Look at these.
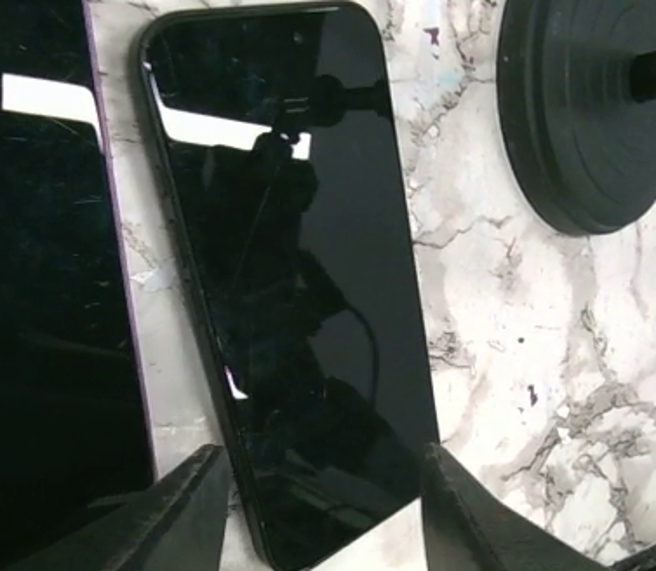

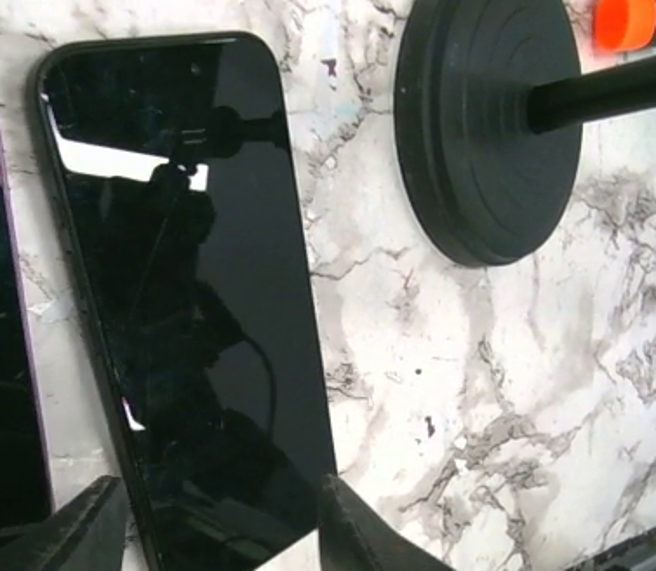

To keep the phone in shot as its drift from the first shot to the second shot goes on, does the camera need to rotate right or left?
Left.
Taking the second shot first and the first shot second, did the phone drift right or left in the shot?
Right.
